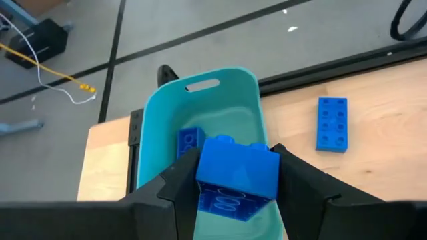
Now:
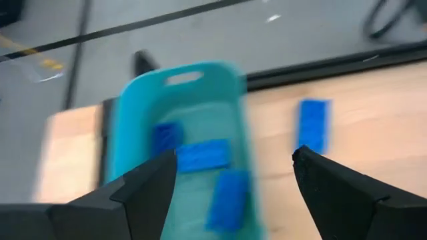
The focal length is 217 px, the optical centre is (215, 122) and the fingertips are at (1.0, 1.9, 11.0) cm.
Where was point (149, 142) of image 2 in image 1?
[173, 147]
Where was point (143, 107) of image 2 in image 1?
[166, 114]
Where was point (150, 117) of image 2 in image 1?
[173, 123]
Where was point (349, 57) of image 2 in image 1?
[368, 53]
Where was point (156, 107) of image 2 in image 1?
[179, 113]
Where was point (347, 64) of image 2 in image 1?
[367, 60]
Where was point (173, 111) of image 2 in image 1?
[195, 117]
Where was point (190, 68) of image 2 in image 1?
[209, 75]
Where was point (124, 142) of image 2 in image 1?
[150, 146]
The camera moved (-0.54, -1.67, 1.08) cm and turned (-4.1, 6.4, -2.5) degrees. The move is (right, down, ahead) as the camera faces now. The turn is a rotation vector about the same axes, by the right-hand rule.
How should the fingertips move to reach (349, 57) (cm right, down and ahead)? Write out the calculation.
Match in image 1: (368, 53)
Lens distortion: small
Without the rotation = (368, 53) rotated by (4.1, -6.4, 2.5) degrees = (340, 47)
Shift in y = 47 - 57 = -10 px
Pixels from centre = 47 - 122 = -75 px
Depth = (focal length * move down - pixels from centre * move ahead) / shift = (217 * (-1.67) - (-75) * 1.08) / (-10) = (-362.39 - (-81)) / (-10) = -281.39 / (-10) = 28.1 cm
Right of the camera ≈ 17.7 cm
Down from the camera ≈ -8.5 cm
Offset = (right, down, depth) - fingertips = (17.7, -8.5, 28.1) - (1.0, 1.9, 11.0) = (16.7, -10.4, 17.1) cm
Would the fingertips close on that exact spot? no
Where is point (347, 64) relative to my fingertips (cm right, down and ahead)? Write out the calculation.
Match in image 1: (367, 60)
Lens distortion: small
Without the rotation = (367, 60) rotated by (4.1, -6.4, 2.5) degrees = (339, 54)
Shift in y = 54 - 64 = -10 px
Pixels from centre = 54 - 122 = -68 px
Depth = (focal length * move down - pixels from centre * move ahead) / shift = (217 * (-1.67) - (-68) * 1.08) / (-10) = (-362.39 - (-73.44)) / (-10) = -288.95 / (-10) = 28.9 cm
Right of the camera ≈ 17.9 cm
Down from the camera ≈ -7.8 cm
Offset = (right, down, depth) - fingertips = (17.9, -7.8, 28.9) - (1.0, 1.9, 11.0) = (16.9, -9.7, 17.9) cm
Would the fingertips close on that exact spot? no
